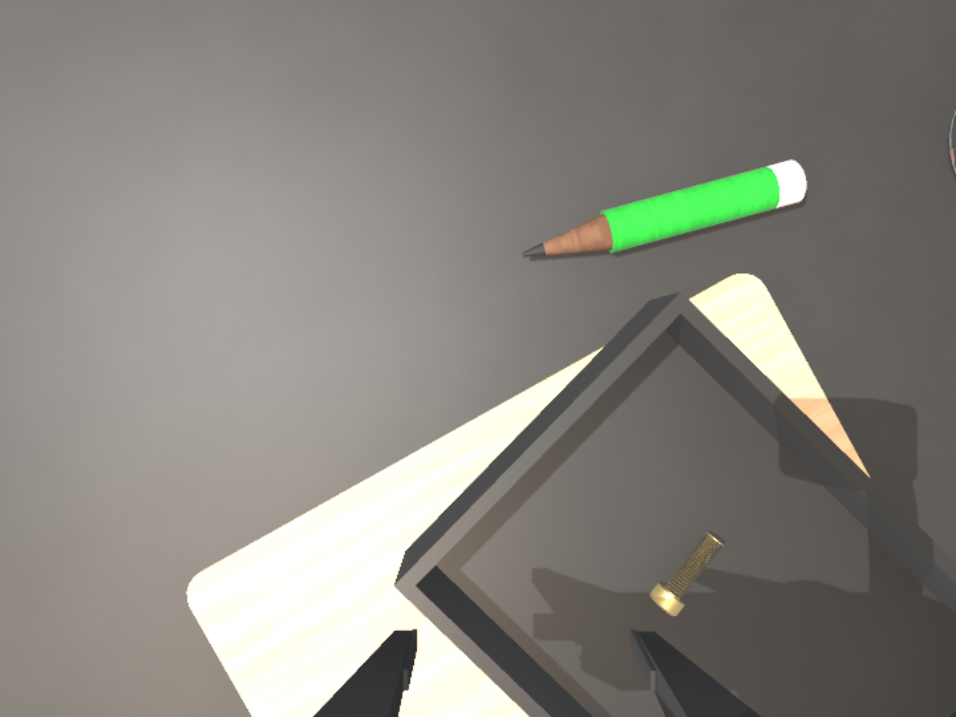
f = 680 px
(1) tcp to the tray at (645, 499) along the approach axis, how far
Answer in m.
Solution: Around 0.103 meters
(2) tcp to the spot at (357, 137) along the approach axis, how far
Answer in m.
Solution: Around 0.109 meters
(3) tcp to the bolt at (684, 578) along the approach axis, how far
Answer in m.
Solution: Around 0.093 meters
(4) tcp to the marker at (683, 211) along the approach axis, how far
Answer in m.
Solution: Around 0.094 meters
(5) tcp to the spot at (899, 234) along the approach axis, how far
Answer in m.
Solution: Around 0.112 meters
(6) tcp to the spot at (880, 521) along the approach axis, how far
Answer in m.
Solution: Around 0.078 meters
